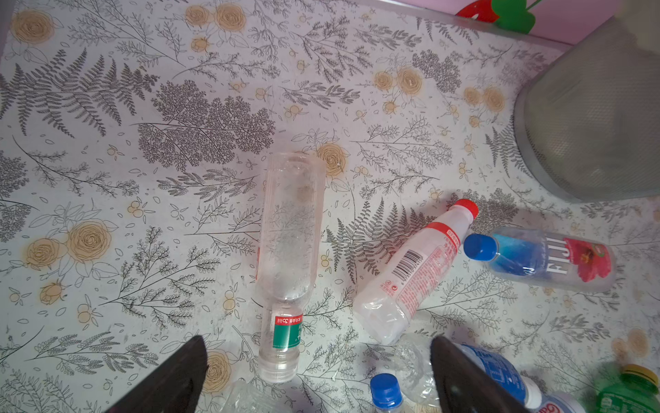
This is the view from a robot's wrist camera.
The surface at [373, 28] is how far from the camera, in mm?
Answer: 343 millimeters or so.
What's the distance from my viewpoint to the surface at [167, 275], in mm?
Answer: I'd say 250 millimeters.
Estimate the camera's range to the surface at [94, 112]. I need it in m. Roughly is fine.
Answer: Roughly 0.26 meters.
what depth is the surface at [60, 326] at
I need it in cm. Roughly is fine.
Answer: Maybe 23 centimeters.
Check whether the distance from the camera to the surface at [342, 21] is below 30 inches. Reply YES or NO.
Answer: YES
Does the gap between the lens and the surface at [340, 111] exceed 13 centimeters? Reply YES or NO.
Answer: YES
